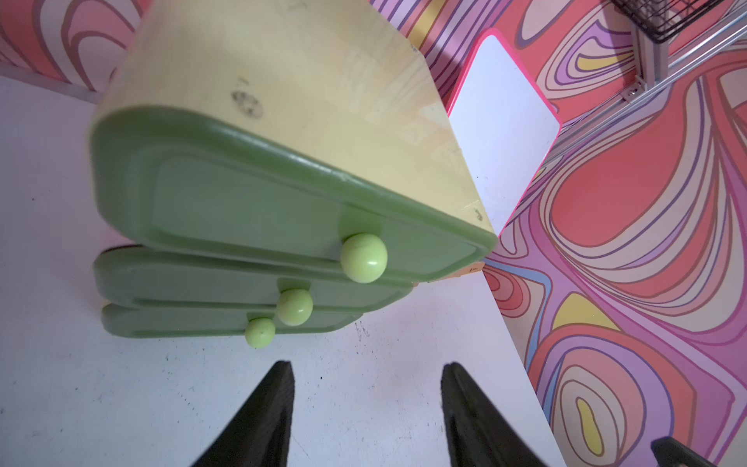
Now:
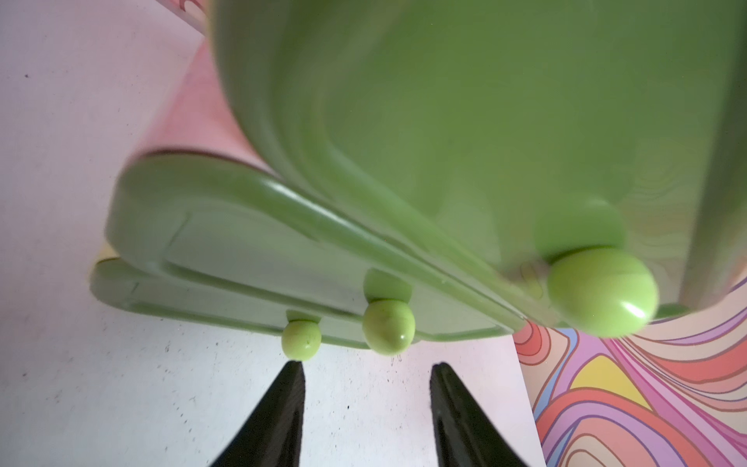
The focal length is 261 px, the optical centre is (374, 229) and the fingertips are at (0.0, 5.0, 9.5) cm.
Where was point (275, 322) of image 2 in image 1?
[241, 325]
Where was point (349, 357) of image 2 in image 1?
[317, 340]
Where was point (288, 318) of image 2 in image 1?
[248, 318]
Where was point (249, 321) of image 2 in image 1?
[222, 328]
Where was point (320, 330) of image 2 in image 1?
[275, 322]
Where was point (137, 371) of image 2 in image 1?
[148, 376]
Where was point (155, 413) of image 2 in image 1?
[166, 400]
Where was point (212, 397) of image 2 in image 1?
[206, 385]
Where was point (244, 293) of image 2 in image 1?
[208, 307]
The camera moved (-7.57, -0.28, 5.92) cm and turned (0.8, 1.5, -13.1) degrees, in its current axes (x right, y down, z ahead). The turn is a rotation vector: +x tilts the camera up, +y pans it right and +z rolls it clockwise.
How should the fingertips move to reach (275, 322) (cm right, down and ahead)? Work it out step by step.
Same point in image 1: (241, 325)
Lens distortion: small
Without the rotation = (241, 325) rotated by (-0.8, -1.5, 13.1) degrees = (213, 296)
Shift in x = 213 - 275 = -62 px
Pixels from centre = 213 - 374 = -161 px
Depth = (focal length * move right - pixels from centre * move ahead) / shift = (261 * (-7.57) - (-161) * 5.92) / (-62) = (-1975.77 - (-953.12)) / (-62) = -1022.65 / (-62) = 16.5 cm
Right of the camera ≈ -6.3 cm
Down from the camera ≈ 5.6 cm
From the fingertips = (right, down, depth) - fingertips = (-6.3, 5.6, 16.5) - (0.0, 5.0, 9.5) = (-6.3, 0.6, 7.0) cm
Would the fingertips close on that exact spot? no
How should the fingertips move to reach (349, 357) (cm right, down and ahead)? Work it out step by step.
Same point in image 1: (317, 340)
Lens distortion: small
Without the rotation = (317, 340) rotated by (-0.8, -1.5, 13.1) degrees = (285, 328)
Shift in x = 285 - 349 = -64 px
Pixels from centre = 285 - 374 = -89 px
Depth = (focal length * move right - pixels from centre * move ahead) / shift = (261 * (-7.57) - (-89) * 5.92) / (-64) = (-1975.77 - (-526.88)) / (-64) = -1448.89 / (-64) = 22.6 cm
Right of the camera ≈ -2.2 cm
Down from the camera ≈ 10.4 cm
From the fingertips = (right, down, depth) - fingertips = (-2.2, 10.4, 22.6) - (0.0, 5.0, 9.5) = (-2.2, 5.4, 13.1) cm
Would the fingertips close on that exact spot? no
